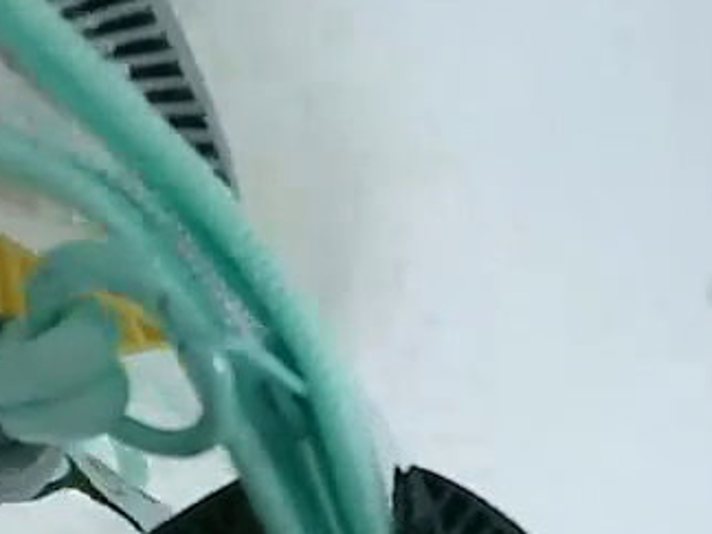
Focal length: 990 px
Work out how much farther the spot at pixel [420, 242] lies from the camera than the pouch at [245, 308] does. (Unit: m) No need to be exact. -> Roughly 0.20 m.
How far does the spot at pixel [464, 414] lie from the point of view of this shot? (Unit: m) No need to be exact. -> Roughly 0.33 m.
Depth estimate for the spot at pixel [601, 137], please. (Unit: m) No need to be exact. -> Roughly 0.35 m.
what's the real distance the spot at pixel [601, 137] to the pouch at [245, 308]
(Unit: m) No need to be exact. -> Roughly 0.26 m.
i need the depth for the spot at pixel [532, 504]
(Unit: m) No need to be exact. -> Roughly 0.34 m.
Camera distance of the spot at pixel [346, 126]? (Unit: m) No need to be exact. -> Roughly 0.31 m.
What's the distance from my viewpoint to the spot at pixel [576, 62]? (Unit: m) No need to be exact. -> Roughly 0.35 m.
